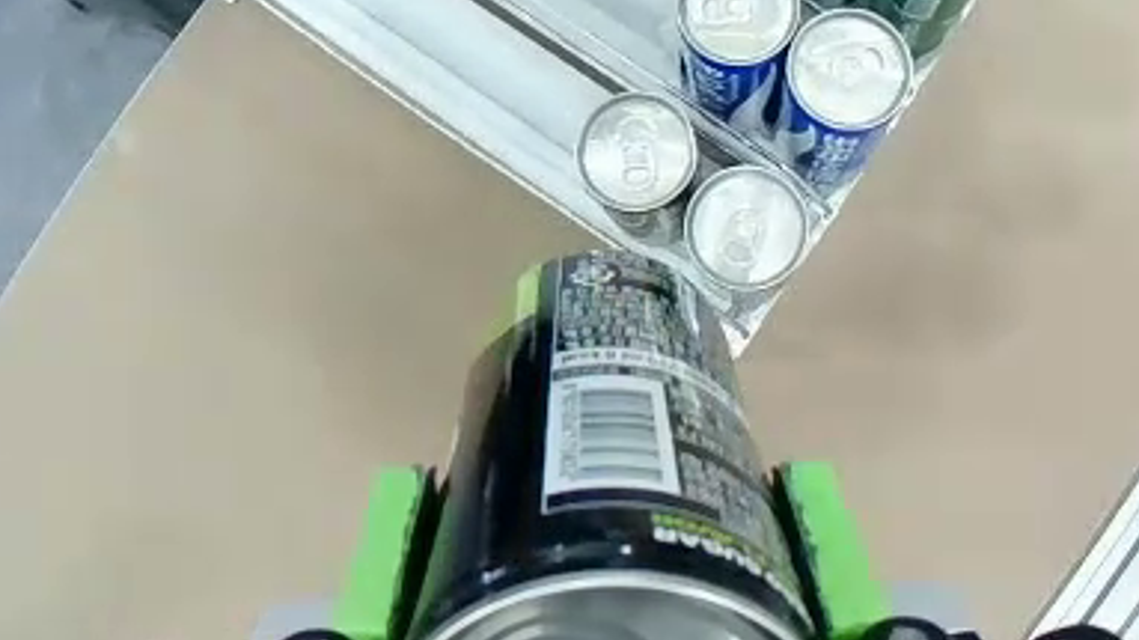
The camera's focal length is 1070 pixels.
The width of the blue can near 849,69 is 4.7 cm.
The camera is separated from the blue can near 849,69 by 42.9 cm.
